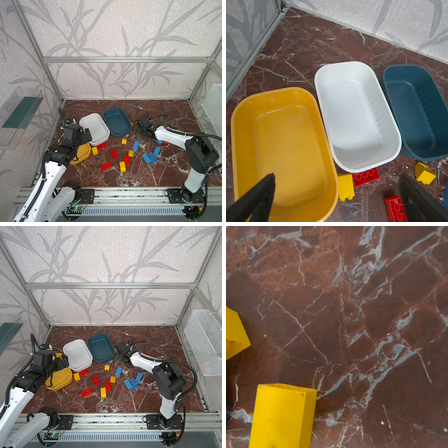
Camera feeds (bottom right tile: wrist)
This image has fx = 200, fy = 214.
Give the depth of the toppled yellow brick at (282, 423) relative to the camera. Approximately 4.6 in.
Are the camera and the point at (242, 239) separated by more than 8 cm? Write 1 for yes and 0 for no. 1
